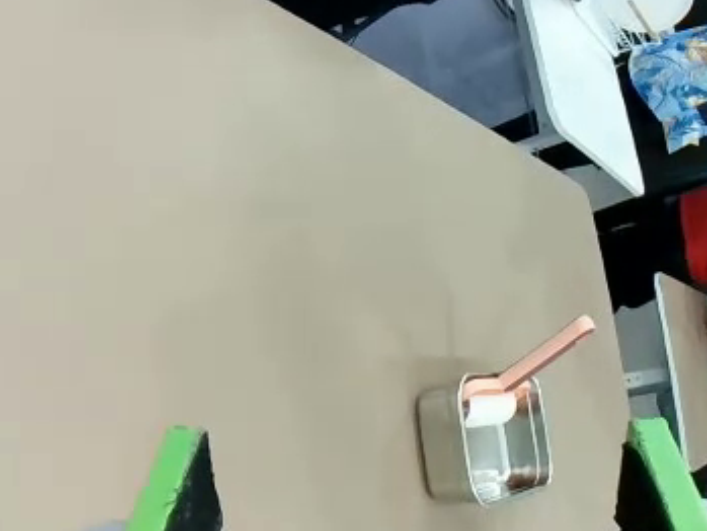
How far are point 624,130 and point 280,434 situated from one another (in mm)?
1455

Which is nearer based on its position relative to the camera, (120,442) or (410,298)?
(120,442)

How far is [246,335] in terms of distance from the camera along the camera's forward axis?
536mm

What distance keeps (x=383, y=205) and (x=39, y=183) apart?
0.377 meters

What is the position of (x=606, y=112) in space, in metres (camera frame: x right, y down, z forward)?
(0.586, -0.355, 1.615)

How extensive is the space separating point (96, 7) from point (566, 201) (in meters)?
0.878

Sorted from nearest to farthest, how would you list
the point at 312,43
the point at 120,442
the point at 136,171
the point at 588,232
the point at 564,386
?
1. the point at 120,442
2. the point at 136,171
3. the point at 312,43
4. the point at 564,386
5. the point at 588,232

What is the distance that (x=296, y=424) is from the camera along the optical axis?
0.553m

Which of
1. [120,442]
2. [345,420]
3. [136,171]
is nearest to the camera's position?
[120,442]

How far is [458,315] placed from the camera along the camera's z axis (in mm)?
795

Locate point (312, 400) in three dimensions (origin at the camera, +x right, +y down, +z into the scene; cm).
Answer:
(-3.3, 10.7, 57.7)

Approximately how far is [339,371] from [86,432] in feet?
0.812

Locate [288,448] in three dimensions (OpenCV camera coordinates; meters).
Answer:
(-0.050, 0.137, 0.540)

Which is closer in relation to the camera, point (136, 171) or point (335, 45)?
point (136, 171)

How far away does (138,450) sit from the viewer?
0.435 m

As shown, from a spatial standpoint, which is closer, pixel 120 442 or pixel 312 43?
pixel 120 442

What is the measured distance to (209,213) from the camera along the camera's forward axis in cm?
53.5

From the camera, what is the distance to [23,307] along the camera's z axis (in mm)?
396

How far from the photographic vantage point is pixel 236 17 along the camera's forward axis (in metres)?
0.608

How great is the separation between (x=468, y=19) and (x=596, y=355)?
7.769 feet

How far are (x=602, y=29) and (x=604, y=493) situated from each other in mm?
1310

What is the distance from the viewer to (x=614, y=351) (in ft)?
3.928

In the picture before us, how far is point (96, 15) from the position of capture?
48.3 cm
